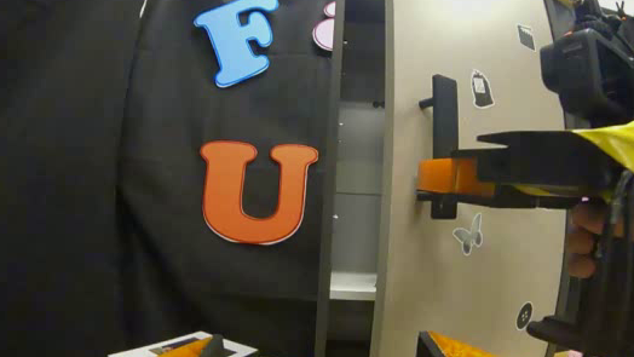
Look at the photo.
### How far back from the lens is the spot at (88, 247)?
about 33.5 inches

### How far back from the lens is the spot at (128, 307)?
about 37.9 inches

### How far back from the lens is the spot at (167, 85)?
about 39.9 inches

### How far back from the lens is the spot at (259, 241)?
about 37.6 inches

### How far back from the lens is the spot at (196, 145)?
about 39.6 inches

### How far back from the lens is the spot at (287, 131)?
about 39.3 inches

